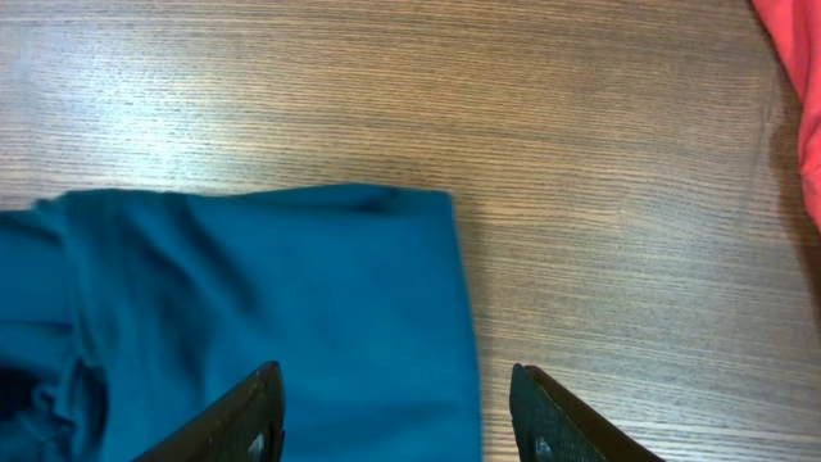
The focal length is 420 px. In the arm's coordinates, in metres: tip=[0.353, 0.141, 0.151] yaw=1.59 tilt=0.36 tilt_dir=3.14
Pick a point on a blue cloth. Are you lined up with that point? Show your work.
Blue cloth: at (169, 289)
Where the gripper would land: (405, 272)
Gap right in the picture: about -0.140 m
Gap up in the picture: about -0.011 m
Picture right, in the arm's axes = (cos(yaw), sin(yaw)) = (cos(1.59), sin(1.59)) = (-0.019, 1.000)
Picture up, in the arm's axes = (-sin(yaw), cos(yaw)) = (-1.000, -0.019)
Move = gap right * picture right + gap up * picture up = -0.140 * (-0.019, 1.000) + (-0.011) * (-1.000, -0.019) = (0.014, -0.140) m
Target = tip + move = (0.353, 0.141) + (0.014, -0.140) = (0.367, 0.001) m
Length of the move = sqrt(0.014^2 + (-0.140)^2) = 0.141 m
Lined up (within 0.02 m)? 0.141 >= 0.02, so no
